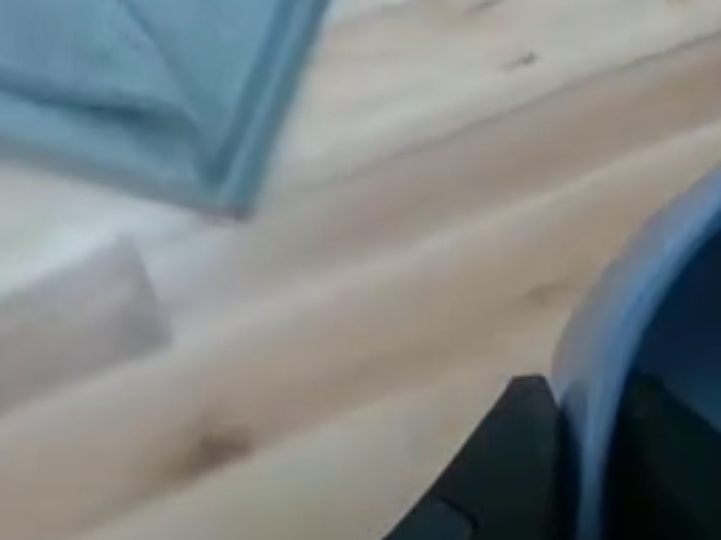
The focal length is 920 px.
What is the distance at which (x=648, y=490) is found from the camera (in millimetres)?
76

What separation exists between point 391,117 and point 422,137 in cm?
1.3

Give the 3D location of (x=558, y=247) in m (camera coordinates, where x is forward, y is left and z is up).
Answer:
(0.337, -0.075, 0.008)

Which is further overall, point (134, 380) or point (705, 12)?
point (705, 12)

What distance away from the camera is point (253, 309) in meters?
0.319

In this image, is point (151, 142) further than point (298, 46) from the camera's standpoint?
No

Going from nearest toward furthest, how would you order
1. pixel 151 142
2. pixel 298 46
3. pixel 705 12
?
pixel 151 142 < pixel 298 46 < pixel 705 12

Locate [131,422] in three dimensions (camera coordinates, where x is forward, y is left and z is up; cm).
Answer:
(30.6, 7.2, -4.9)

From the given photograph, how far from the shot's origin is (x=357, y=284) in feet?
1.065

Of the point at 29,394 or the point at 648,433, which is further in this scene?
the point at 29,394

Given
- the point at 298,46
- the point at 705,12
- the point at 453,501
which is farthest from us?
the point at 705,12

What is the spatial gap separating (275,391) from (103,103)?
108mm

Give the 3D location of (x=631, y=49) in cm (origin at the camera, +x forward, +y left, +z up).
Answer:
(35.8, -11.0, 8.9)

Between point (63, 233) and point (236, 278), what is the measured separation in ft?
0.186

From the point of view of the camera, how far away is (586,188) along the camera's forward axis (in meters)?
0.343

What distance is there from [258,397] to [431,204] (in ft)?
0.299

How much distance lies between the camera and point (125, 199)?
0.320 metres

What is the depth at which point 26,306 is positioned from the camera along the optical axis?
31.0 cm

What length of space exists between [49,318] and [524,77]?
0.189 meters

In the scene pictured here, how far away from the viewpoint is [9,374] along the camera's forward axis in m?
0.305

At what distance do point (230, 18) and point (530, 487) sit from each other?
0.279m

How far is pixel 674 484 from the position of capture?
0.074 m

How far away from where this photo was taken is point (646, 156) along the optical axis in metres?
0.348
